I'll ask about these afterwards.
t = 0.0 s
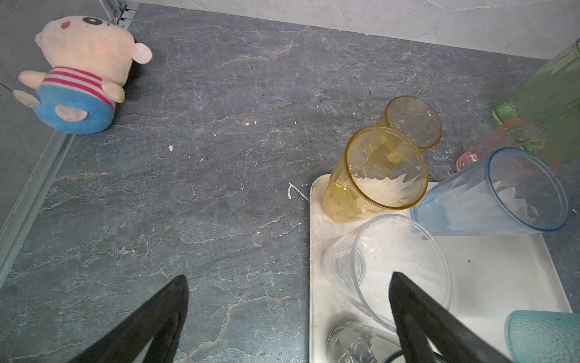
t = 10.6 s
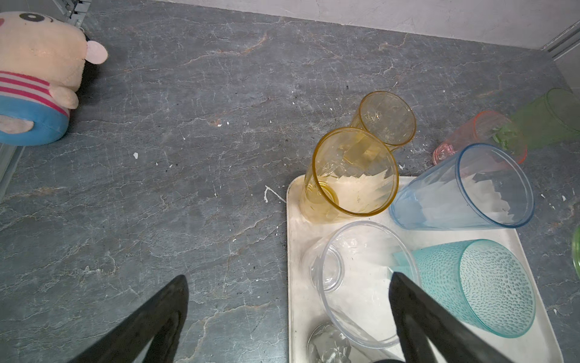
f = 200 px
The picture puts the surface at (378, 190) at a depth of 21 centimeters.
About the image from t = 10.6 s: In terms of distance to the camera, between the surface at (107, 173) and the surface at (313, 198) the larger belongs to the surface at (107, 173).
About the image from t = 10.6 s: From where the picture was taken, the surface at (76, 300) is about 24 centimeters away.
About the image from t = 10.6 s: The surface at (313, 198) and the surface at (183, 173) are 21 centimeters apart.
